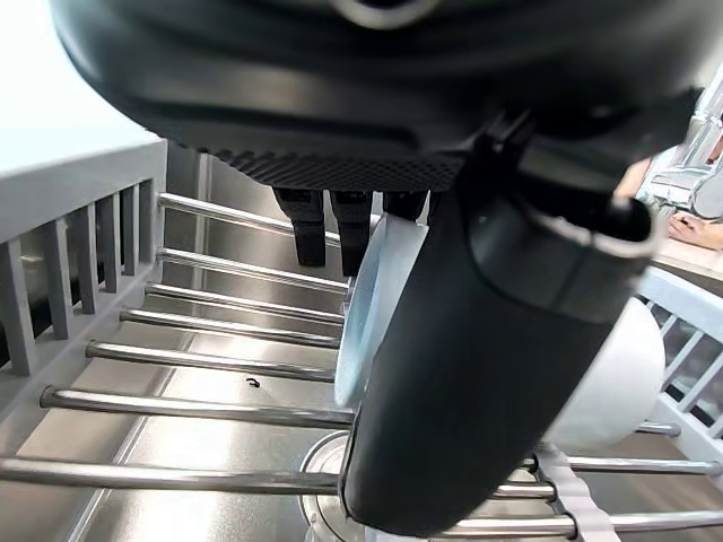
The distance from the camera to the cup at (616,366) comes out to 11.9 cm.
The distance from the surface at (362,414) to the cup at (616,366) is 9.7 cm.
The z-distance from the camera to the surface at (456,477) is 7.0 cm.
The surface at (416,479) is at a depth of 7.2 cm.
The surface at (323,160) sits 7.0 cm from the camera.
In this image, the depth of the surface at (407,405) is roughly 6.6 cm.
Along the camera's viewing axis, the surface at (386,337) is 7.3 cm out.
